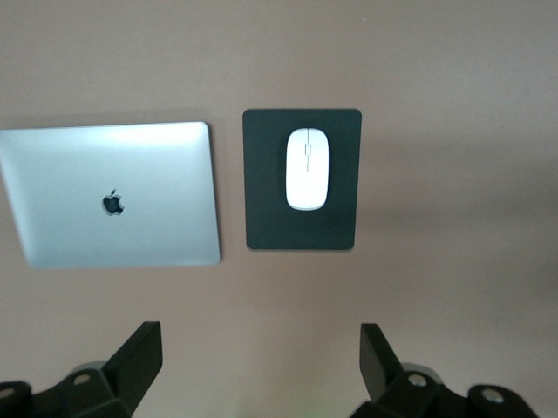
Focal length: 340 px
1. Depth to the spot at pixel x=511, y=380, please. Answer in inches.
Approx. 22.9 in.
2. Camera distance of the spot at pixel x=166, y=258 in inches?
Approx. 20.4 in.
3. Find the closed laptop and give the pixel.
x=113, y=196
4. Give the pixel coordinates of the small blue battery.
Not in frame.
